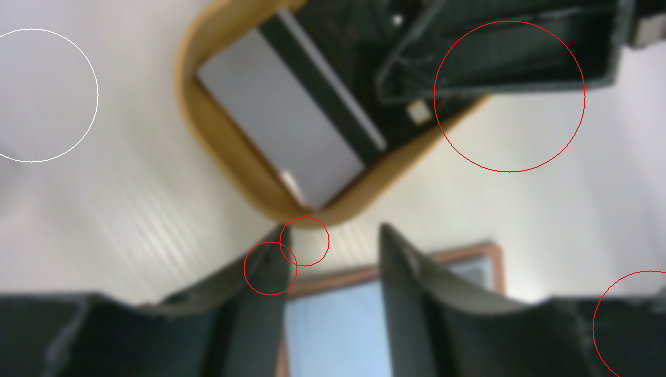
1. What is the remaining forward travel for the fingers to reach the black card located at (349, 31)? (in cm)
~9.1 cm
